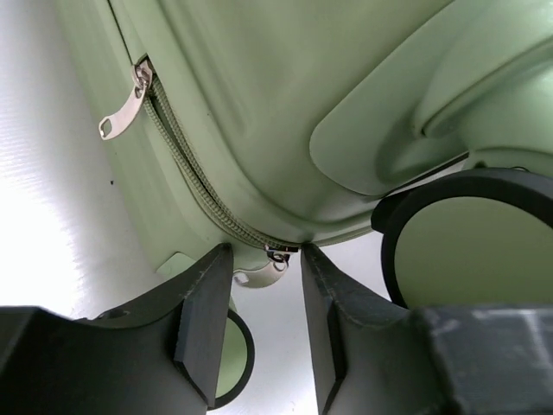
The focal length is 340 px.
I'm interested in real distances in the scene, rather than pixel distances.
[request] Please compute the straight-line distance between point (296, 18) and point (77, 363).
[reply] Straight line: 10.5 cm.
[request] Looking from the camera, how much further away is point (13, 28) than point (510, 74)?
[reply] My estimate is 16.1 cm.
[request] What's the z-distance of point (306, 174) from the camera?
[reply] It's about 12.4 cm away.
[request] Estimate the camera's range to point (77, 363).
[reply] Approximately 4.0 cm.
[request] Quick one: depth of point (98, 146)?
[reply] 24.1 cm.
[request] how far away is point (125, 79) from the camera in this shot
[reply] Maybe 18.0 cm.
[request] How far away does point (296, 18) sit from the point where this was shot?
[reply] Looks like 10.2 cm.
